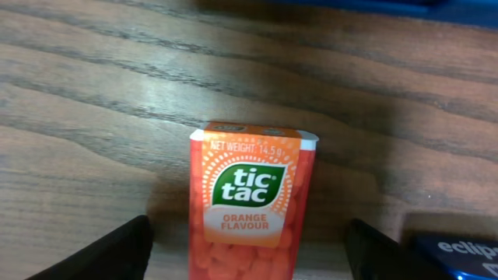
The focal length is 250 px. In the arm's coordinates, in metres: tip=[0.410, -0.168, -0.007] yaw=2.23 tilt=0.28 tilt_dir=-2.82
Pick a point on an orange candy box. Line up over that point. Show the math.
Orange candy box: pixel (250, 194)
Spot straight below the gripper: (244, 233)
Offset right in the picture ≈ 0.002 m
Offset up in the picture ≈ 0.021 m
Picture right, in the arm's axes = (cos(yaw), sin(yaw)) = (cos(2.23), sin(2.23)) = (-0.612, 0.790)
Picture up, in the arm's axes = (-sin(yaw), cos(yaw)) = (-0.790, -0.612)
Move = offset right × picture right + offset up × picture up = 0.002 × (-0.612, 0.790) + 0.021 × (-0.790, -0.612) = (-0.018, -0.011) m
Target = tip + move = (0.410, -0.168) + (-0.018, -0.011) = (0.392, -0.179) m
Distance to move = √((-0.018)² + (-0.011)²) = 0.021 m
Lined up already (within 0.02 m)? 0.021 ≥ 0.02, so no
